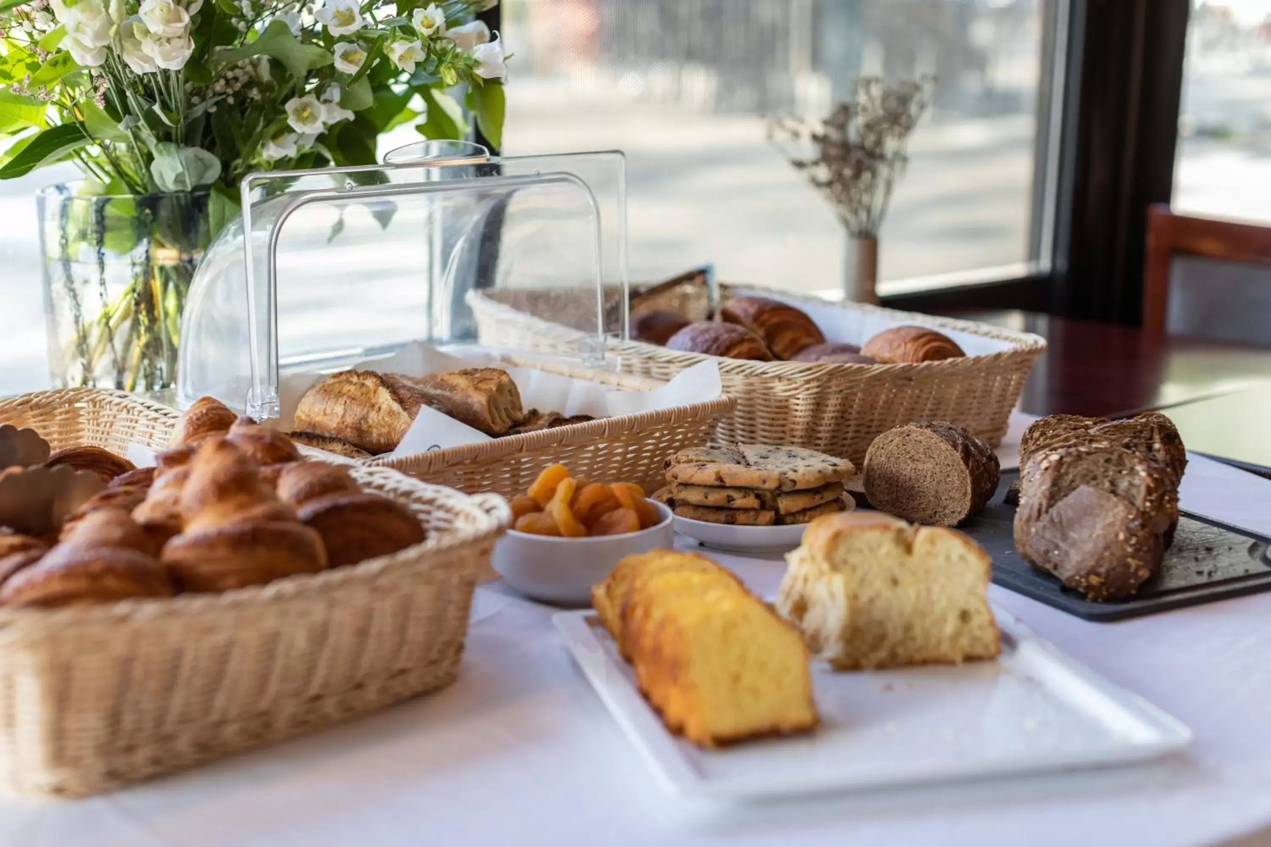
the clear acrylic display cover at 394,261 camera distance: 169.6 cm
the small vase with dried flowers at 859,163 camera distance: 231.5 cm
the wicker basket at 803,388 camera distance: 160.1 cm
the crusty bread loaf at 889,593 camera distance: 120.9 cm
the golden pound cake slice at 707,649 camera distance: 111.5 cm
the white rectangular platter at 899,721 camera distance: 114.8 cm
